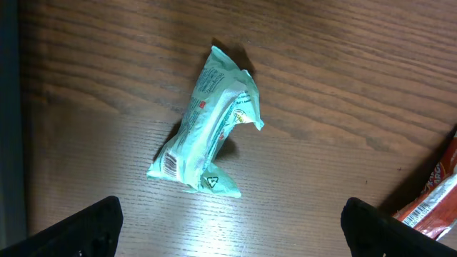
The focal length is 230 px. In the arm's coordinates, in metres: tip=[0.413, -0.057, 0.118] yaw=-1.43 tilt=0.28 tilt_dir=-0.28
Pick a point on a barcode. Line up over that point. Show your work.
Barcode: at (170, 160)
Spot straight below the gripper: (216, 152)
Gap right in the image ≈ -0.035 m
Gap up in the image ≈ -0.008 m
Image right, in the arm's axes = (cos(yaw), sin(yaw)) = (cos(-1.43), sin(-1.43)) = (0.140, -0.990)
Image up, in the arm's axes = (-sin(yaw), cos(yaw)) = (0.990, 0.140)
Move = gap right · image right + gap up · image up = -0.035 · (0.140, -0.990) + (-0.008) · (0.990, 0.140) = (-0.013, 0.034) m
Goal = tip + move = (0.413, -0.057) + (-0.013, 0.034) = (0.400, -0.023) m
Distance to move = √((-0.013)² + 0.034²) = 0.036 m
Lined up already (within 0.02 m)? 0.036 ≥ 0.02, so no
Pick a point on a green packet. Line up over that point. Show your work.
Green packet: at (223, 107)
Spot straight below the gripper: (216, 152)
Gap right in the image ≈ 0.005 m
Gap up in the image ≈ 0.035 m
Image right, in the arm's axes = (cos(yaw), sin(yaw)) = (cos(-1.43), sin(-1.43)) = (0.140, -0.990)
Image up, in the arm's axes = (-sin(yaw), cos(yaw)) = (0.990, 0.140)
Move = gap right · image right + gap up · image up = 0.005 · (0.140, -0.990) + 0.035 · (0.990, 0.140) = (0.035, 0.000) m
Goal = tip + move = (0.413, -0.057) + (0.035, 0.000) = (0.448, -0.057) m
Distance to move = √(0.035² + 0.000²) = 0.035 m
Lined up already (within 0.02 m)? 0.035 ≥ 0.02, so no
